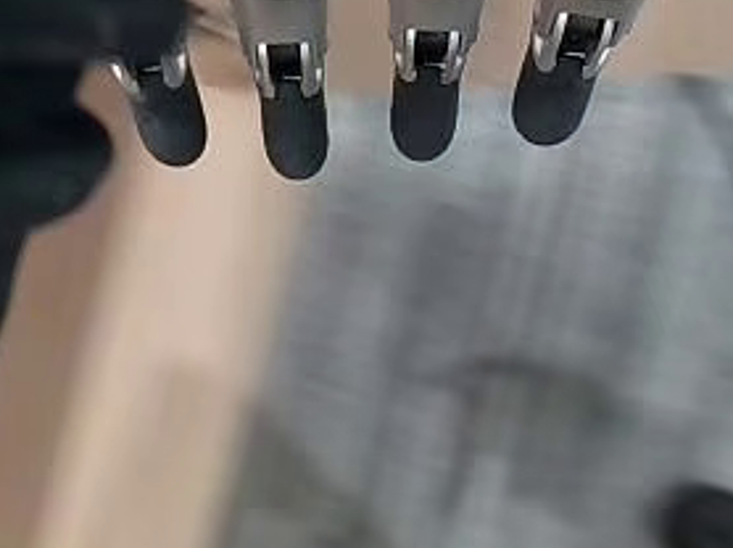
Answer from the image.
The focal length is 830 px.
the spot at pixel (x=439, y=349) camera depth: 65.5 cm
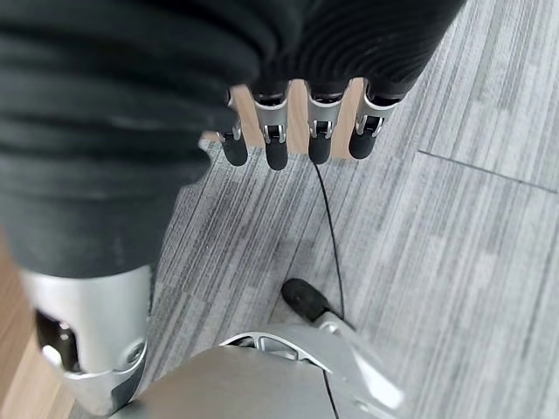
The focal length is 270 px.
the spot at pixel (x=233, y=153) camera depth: 18.0 cm
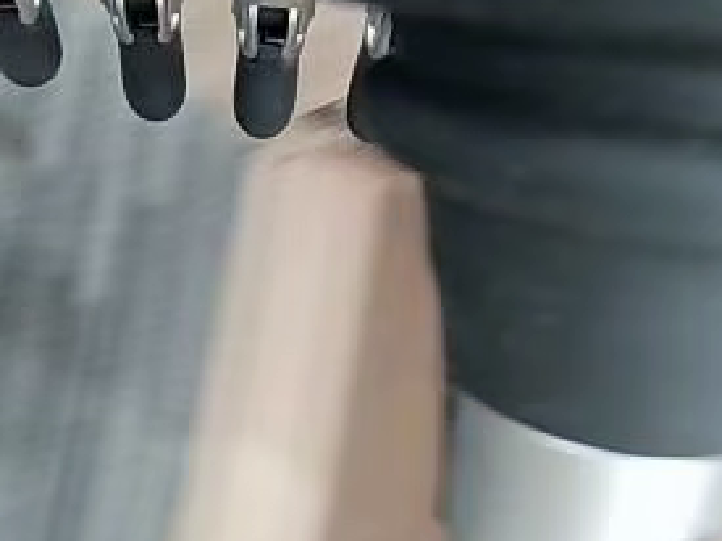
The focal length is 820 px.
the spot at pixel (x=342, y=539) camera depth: 74.4 cm
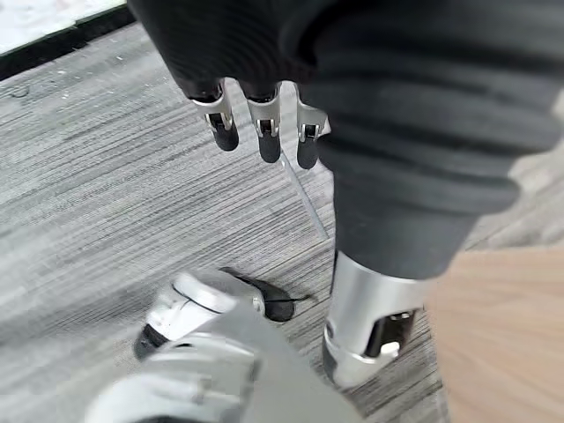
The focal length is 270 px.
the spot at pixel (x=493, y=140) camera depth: 4.8 cm
